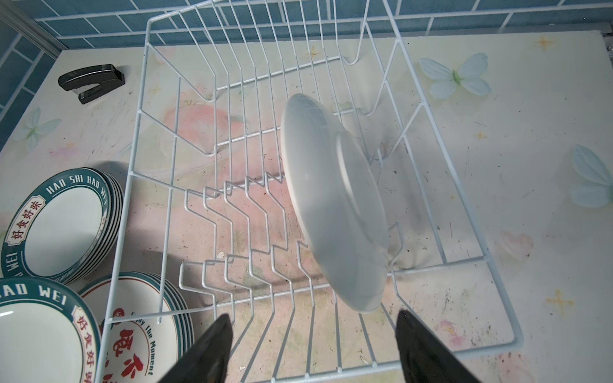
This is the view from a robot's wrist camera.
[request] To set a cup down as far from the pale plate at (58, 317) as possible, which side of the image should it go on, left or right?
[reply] right
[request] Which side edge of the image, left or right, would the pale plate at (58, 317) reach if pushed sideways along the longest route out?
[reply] right
